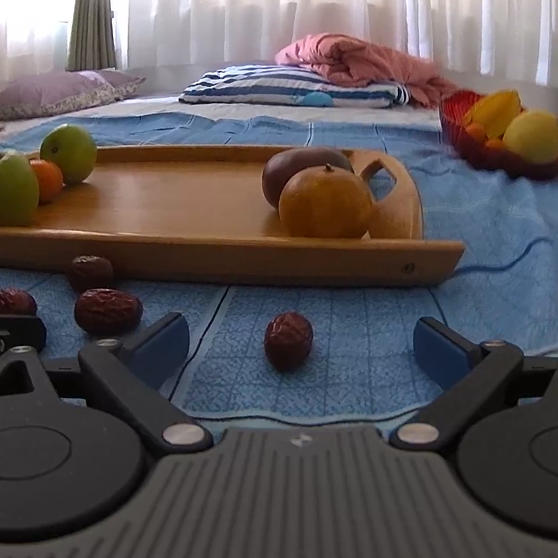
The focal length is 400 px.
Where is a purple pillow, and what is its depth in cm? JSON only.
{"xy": [59, 92], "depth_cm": 119.0}
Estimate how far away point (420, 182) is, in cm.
38.5
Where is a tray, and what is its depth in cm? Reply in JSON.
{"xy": [188, 250], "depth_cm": 20.1}
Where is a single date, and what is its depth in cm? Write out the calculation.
Pixel: (289, 340)
Opposite edges: (263, 342), (312, 342)
Size in pixels = 312 - 263 = 49 px
True size: about 1.9 cm
Depth = focal length * true size / size in pixels = 400 * 1.9 / 49 = 15.5 cm
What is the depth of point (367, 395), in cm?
13.4
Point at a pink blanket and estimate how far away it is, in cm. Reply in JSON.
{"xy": [361, 59], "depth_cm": 114.3}
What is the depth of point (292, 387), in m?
0.14
